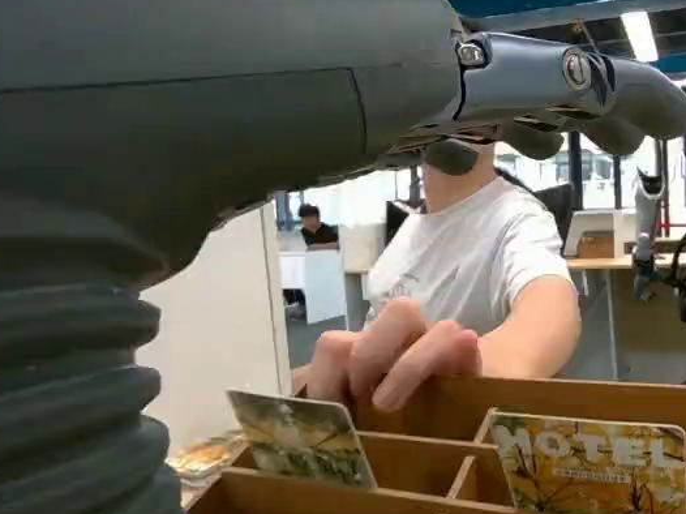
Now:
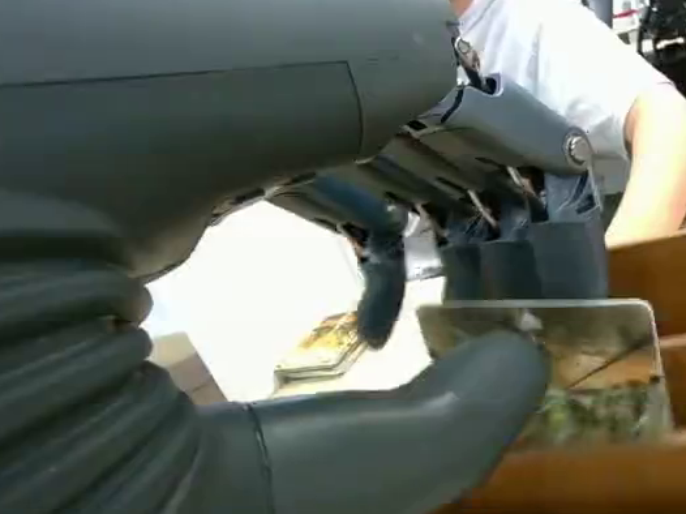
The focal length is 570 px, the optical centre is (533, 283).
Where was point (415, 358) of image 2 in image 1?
hidden
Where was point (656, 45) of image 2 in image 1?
out of view
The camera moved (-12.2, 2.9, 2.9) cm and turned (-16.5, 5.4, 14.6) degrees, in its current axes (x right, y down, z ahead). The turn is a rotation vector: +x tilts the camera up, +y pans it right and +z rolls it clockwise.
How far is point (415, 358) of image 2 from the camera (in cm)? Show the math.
In image 1: hidden, so can't triangulate
Estimated depth ≈ 40.1 cm
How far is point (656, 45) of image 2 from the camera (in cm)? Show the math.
In image 1: out of view, so can't triangulate
Estimated depth ≈ 153.0 cm
